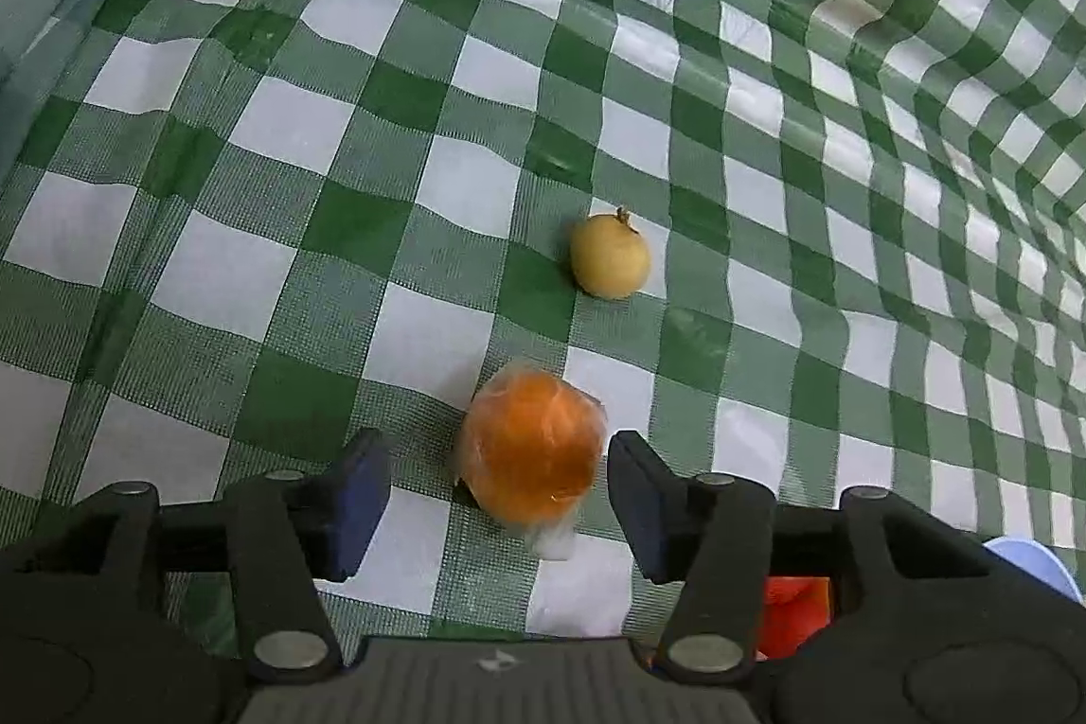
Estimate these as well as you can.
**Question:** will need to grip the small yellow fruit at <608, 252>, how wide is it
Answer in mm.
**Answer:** Somewhere near 25 millimetres.

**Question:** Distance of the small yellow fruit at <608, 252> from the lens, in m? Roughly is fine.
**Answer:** Depth: 0.22 metres.

